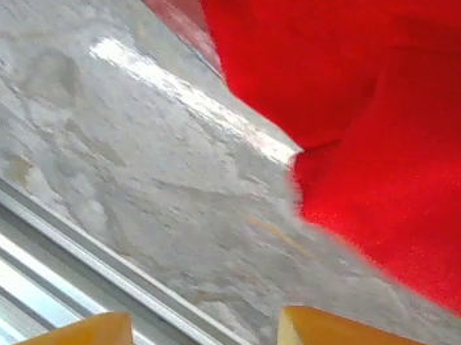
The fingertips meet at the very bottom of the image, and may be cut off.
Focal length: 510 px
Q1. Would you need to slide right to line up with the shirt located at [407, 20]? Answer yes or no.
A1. Yes.

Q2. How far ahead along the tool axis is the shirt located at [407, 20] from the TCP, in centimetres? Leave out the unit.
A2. 10.8

